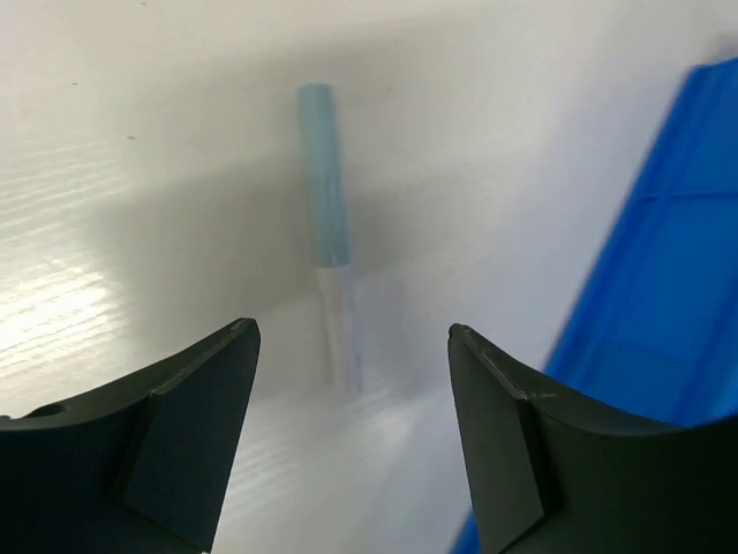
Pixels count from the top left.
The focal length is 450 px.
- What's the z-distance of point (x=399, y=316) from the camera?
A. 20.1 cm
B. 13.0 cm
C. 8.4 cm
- A. 20.1 cm
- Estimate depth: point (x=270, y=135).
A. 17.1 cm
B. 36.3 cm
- A. 17.1 cm
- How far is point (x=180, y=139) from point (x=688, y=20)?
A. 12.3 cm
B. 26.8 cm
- B. 26.8 cm
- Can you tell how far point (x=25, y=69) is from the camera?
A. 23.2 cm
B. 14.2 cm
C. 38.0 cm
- B. 14.2 cm
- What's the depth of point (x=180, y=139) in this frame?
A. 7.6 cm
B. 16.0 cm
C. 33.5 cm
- B. 16.0 cm
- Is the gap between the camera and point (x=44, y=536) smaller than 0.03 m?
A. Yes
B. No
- B. No
